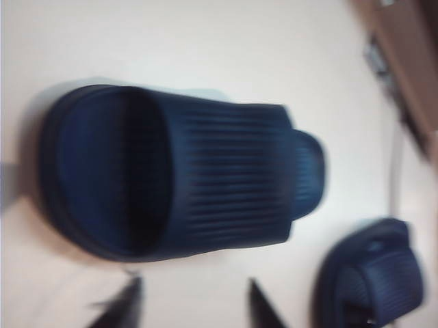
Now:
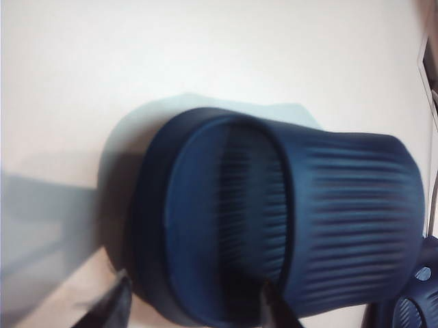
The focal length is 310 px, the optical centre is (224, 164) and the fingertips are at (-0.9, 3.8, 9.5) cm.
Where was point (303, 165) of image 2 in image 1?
[181, 125]
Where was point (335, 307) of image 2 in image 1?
[222, 246]
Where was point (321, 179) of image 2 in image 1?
[198, 137]
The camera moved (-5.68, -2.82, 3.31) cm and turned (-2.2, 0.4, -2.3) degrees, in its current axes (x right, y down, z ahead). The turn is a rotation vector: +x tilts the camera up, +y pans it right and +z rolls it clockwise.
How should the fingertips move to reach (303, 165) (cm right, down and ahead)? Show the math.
In image 1: (181, 125)
Lens distortion: small
With the camera's turn undone = (181, 125) rotated by (2.2, -0.4, 2.3) degrees = (180, 111)
Shift in x = 180 - 303 = -123 px
Pixels from centre = 180 - 224 = -44 px
Depth = (focal length * move right - pixels from centre * move ahead) / shift = (310 * (-5.68) - (-44) * 3.31) / (-123) = (-1760.8 - (-145.64)) / (-123) = -1615.16 / (-123) = 13.1 cm
Right of the camera = (x - centre x) * depth / focal length = (303 - 224) * 13.1 / 310 = 3.3 cm
Down from the camera = (y - centre y) * depth / focal length = (165 - 164) * 13.1 / 310 = 0.0 cm
From the fingertips = (right, down, depth) - fingertips = (3.3, 0.0, 13.1) - (-0.9, 3.8, 9.5) = (4.2, -3.8, 3.6) cm
Between the fingers? no
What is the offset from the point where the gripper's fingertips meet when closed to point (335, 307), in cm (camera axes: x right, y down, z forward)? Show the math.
In image 1: (222, 246)
Lens distortion: small
With the camera's turn undone = (222, 246) rotated by (2.2, -0.4, 2.3) degrees = (217, 233)
Shift in x = 217 - 335 = -118 px
Pixels from centre = 217 - 224 = -7 px
Depth = (focal length * move right - pixels from centre * move ahead) / shift = (310 * (-5.68) - (-7) * 3.31) / (-118) = (-1760.8 - (-23.17)) / (-118) = -1737.63 / (-118) = 14.7 cm
Right of the camera = (x - centre x) * depth / focal length = (335 - 224) * 14.7 / 310 = 5.3 cm
Down from the camera = (y - centre y) * depth / focal length = (307 - 164) * 14.7 / 310 = 6.8 cm
From the fingertips = (right, down, depth) - fingertips = (5.3, 6.8, 14.7) - (-0.9, 3.8, 9.5) = (6.2, 3.0, 5.2) cm
Between the fingers? no
